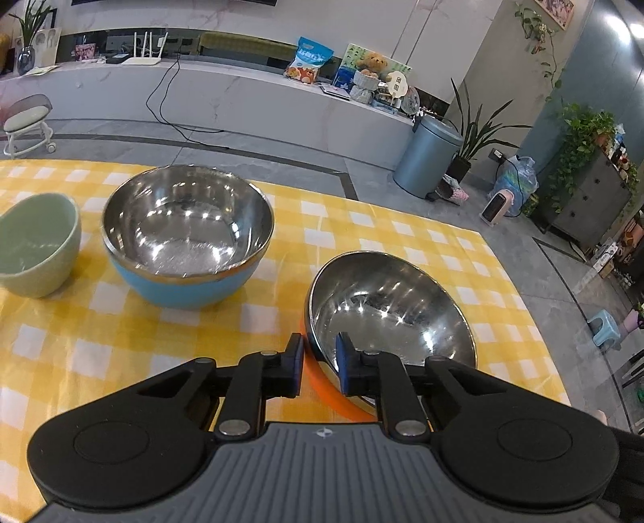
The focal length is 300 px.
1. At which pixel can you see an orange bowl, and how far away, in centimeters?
[392, 318], 20.6 cm
